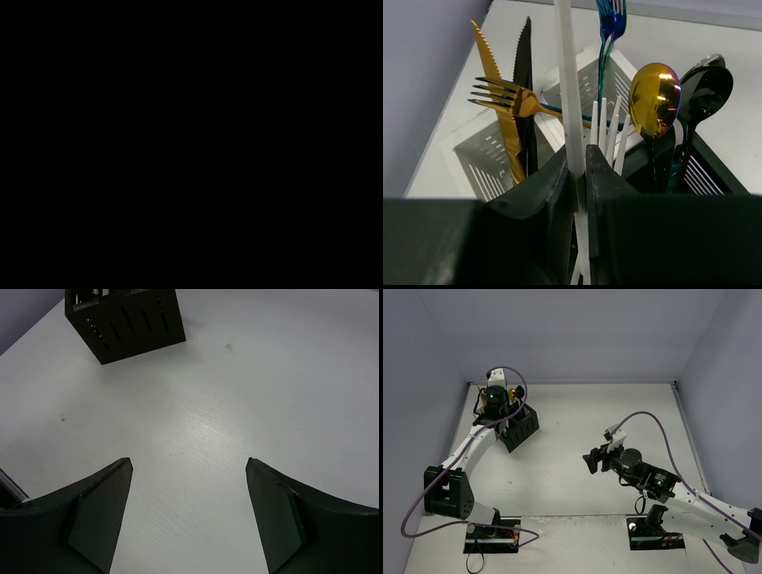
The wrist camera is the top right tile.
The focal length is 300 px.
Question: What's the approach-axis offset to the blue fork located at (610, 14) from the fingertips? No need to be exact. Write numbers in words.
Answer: fifteen centimetres

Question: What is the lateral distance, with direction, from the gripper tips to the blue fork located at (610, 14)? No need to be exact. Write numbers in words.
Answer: two centimetres right

